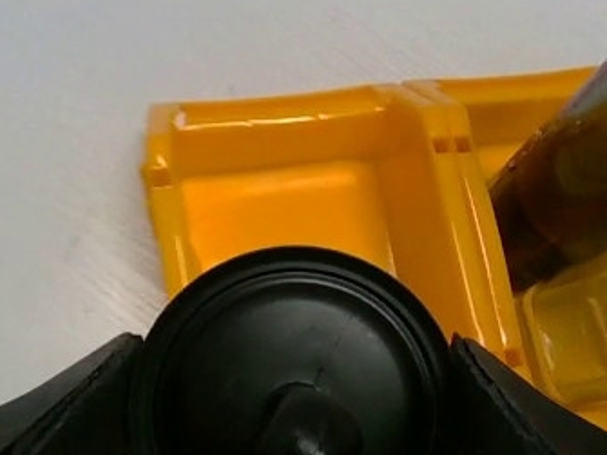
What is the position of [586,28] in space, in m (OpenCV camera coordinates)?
(0.163, -0.114, 0.410)

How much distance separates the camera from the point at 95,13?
375mm

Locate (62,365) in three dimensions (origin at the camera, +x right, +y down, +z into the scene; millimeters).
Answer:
(-108, 62, 317)

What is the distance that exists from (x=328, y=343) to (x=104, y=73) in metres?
0.277

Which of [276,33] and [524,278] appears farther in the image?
[276,33]

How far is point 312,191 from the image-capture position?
35.6 cm

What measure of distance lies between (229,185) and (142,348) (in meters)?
0.224

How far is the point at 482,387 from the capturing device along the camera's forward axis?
0.115 metres

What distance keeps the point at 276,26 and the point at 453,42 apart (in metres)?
0.098

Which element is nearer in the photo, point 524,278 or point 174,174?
point 174,174

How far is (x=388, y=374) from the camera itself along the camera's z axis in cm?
12.8

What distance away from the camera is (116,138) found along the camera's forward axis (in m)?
0.354

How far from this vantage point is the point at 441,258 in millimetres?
285

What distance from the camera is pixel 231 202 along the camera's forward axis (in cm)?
34.8

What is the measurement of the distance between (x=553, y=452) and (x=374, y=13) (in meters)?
0.343

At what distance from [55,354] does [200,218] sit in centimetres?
9.1

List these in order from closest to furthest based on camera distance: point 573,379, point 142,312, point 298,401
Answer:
point 298,401
point 573,379
point 142,312

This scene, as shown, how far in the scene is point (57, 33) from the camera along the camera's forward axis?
36.9 cm

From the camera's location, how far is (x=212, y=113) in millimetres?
322

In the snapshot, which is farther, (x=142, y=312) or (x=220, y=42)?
(x=220, y=42)

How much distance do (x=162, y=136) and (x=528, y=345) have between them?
0.555 ft

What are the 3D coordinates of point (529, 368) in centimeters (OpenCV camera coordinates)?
(9.0, 5.6, 27.5)

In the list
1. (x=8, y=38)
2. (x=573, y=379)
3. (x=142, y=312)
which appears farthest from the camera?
(x=8, y=38)
